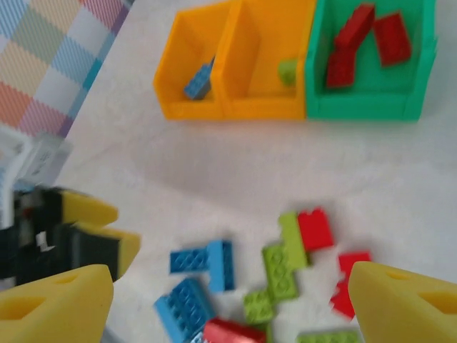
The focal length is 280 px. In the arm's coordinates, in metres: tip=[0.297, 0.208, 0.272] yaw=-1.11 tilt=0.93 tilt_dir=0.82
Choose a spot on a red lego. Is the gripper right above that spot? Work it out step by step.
Red lego: at (390, 33)
Where the gripper would land: (330, 284)
Gap right in the image ~ 0.118 m
Gap up in the image ~ 0.291 m
Image right, in the arm's axes = (cos(yaw), sin(yaw)) = (cos(-1.11), sin(-1.11)) = (0.445, -0.896)
Image up, in the arm's axes = (-sin(yaw), cos(yaw)) = (0.896, 0.445)
Move = gap right * image right + gap up * image up = 0.118 * (0.445, -0.896) + 0.291 * (0.896, 0.445) = (0.313, 0.024) m
New position = tip + move = (0.297, 0.208) + (0.313, 0.024) = (0.610, 0.232) m
Distance to move = sqrt(0.313**2 + 0.024**2) = 0.314 m
Lined up (within 0.02 m)? 0.314 >= 0.02, so no
